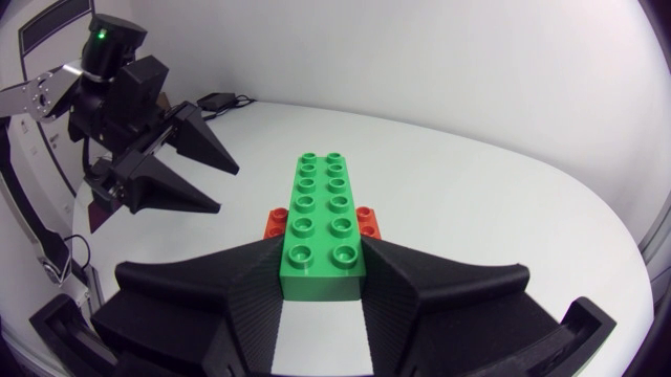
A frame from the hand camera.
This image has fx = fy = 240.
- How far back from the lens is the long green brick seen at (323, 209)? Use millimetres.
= 117
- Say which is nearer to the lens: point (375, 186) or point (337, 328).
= point (337, 328)
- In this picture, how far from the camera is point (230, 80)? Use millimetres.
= 1062
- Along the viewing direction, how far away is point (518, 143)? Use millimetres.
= 485
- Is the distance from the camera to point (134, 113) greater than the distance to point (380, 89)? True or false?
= false
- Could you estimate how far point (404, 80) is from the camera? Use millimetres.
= 599
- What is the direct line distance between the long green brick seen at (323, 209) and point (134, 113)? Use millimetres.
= 174
